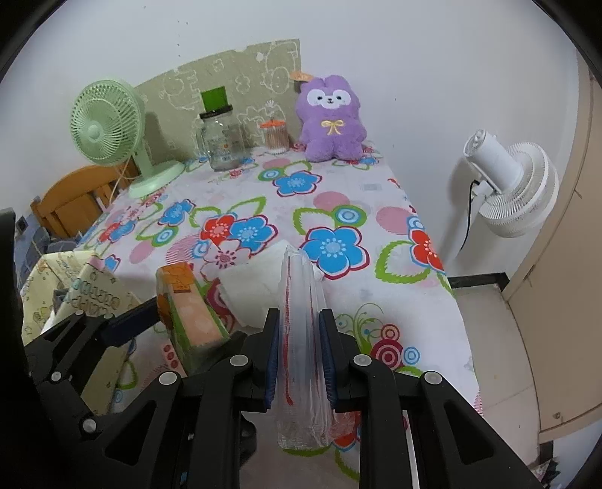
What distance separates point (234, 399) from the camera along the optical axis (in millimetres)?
61

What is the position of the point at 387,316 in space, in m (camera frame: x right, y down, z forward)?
(0.081, 0.054, 0.197)

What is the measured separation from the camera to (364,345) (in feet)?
0.594

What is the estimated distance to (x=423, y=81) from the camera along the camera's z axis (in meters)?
0.394

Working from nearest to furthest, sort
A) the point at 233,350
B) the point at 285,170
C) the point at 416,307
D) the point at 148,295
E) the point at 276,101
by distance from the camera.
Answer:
the point at 233,350
the point at 416,307
the point at 148,295
the point at 285,170
the point at 276,101

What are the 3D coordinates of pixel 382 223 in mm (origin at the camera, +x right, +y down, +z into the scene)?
(109, -45, 289)

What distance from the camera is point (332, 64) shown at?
401 millimetres

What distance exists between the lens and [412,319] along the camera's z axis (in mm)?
191

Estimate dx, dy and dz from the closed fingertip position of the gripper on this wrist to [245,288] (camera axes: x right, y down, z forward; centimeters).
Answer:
(-5.0, -0.9, 7.4)

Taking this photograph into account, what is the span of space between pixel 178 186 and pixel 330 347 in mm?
502

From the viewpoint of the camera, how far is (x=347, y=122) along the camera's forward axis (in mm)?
400

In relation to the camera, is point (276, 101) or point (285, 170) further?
point (276, 101)

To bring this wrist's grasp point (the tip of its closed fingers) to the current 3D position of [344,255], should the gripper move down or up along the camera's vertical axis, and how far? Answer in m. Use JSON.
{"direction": "up", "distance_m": 0.039}

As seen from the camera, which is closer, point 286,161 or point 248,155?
point 286,161

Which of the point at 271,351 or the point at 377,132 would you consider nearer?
the point at 271,351

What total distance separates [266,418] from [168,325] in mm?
101

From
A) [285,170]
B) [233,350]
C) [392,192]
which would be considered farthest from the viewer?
[285,170]

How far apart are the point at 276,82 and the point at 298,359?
1.922ft

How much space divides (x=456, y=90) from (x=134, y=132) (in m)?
0.789

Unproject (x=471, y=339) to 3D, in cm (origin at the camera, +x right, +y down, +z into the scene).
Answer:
(80.5, 37.9, 81.2)

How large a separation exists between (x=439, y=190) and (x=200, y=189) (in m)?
0.679

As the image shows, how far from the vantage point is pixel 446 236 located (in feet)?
2.460

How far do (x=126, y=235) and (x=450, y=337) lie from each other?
514mm

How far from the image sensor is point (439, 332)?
177mm

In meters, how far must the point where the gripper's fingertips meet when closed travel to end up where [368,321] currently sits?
0.093

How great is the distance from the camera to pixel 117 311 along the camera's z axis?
7.01 inches

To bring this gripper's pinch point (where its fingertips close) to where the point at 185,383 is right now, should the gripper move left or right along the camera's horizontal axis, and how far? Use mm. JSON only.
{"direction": "left", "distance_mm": 42}
